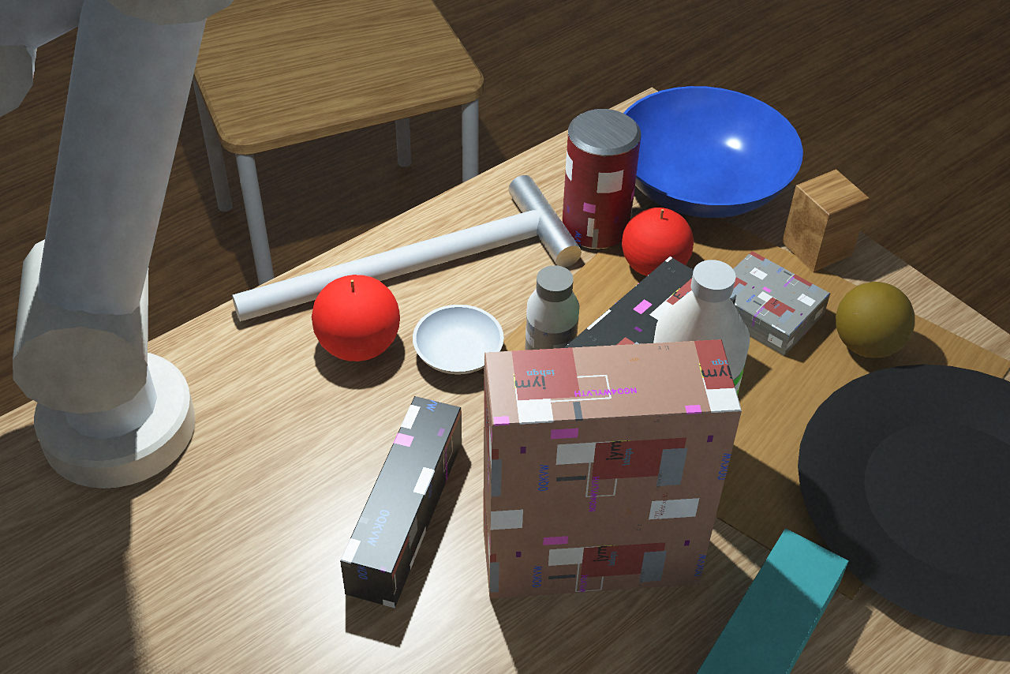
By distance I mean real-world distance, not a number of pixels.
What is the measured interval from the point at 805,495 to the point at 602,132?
0.368m

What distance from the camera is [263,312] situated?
1.122m

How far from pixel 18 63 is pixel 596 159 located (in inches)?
19.69

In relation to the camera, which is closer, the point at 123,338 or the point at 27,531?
the point at 123,338

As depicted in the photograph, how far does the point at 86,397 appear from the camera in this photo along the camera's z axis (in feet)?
3.059

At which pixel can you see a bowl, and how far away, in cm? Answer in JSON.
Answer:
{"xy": [712, 151], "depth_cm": 129.2}

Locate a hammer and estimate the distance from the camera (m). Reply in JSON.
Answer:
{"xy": [427, 253], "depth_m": 1.161}

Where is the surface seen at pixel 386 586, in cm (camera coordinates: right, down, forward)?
(-8.7, 18.2, 91.3)

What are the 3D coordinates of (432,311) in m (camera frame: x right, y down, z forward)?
(-0.064, -0.023, 1.112)

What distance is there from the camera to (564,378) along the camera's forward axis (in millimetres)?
813

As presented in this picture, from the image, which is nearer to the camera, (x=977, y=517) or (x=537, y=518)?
(x=537, y=518)

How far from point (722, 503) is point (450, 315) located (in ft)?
0.966

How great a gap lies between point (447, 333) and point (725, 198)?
329 millimetres

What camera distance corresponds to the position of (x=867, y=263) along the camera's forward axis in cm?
119.3

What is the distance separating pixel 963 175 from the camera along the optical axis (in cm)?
261.2

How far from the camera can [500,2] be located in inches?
119.02

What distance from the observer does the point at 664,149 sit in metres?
1.287

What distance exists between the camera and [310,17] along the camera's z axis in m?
2.154

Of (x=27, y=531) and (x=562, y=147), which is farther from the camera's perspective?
(x=562, y=147)
